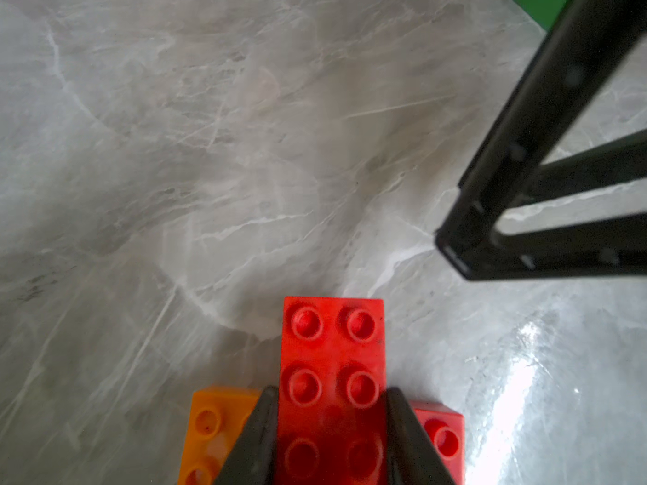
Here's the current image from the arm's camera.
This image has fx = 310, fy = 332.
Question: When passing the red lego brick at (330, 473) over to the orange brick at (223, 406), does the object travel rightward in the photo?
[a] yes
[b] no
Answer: [b] no

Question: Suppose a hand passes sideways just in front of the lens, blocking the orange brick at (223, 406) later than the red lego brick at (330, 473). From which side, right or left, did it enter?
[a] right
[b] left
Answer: [a] right

